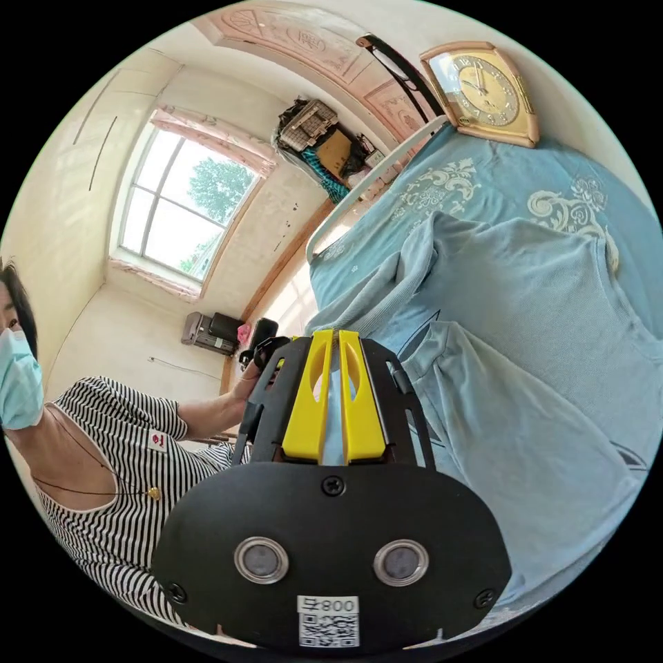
Query: Give me the depth of the surface at (199, 226).
[A] 2.5 m [B] 1.3 m [C] 4.7 m [D] 0.7 m
Result: A
Query: How far into the scene is the surface at (228, 386), counting from the camera?
[A] 3.4 m [B] 2.2 m
Result: A
Query: What's the camera's distance to the surface at (189, 257)?
[A] 1.4 m [B] 0.3 m [C] 0.7 m [D] 2.8 m
Result: D
Query: For the surface at (171, 326) and the surface at (431, 200), which is farther from the camera?
[A] the surface at (171, 326) [B] the surface at (431, 200)
Result: A
Query: Would the surface at (351, 179) be farther from the viewpoint than the surface at (489, 432)?
[A] Yes [B] No
Result: A
